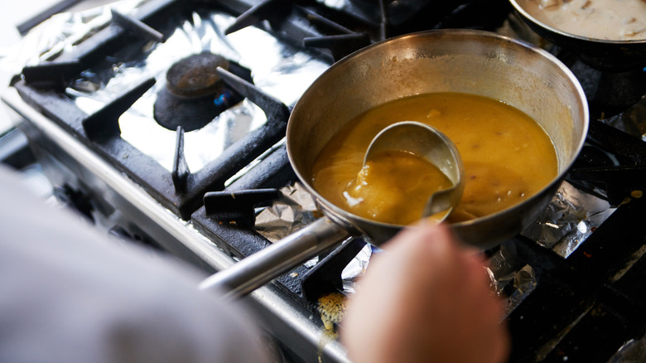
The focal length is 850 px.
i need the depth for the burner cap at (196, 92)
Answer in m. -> 0.858 m, roughly.
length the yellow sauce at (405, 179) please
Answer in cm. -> Roughly 19.3 cm.
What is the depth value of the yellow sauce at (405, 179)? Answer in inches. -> That's 25.8 in.
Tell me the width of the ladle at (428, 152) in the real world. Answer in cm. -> Something like 7.7 cm.
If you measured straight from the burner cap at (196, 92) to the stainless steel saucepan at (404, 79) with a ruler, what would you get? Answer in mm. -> 231 mm or so.
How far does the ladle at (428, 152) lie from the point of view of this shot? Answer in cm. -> The depth is 66.0 cm.
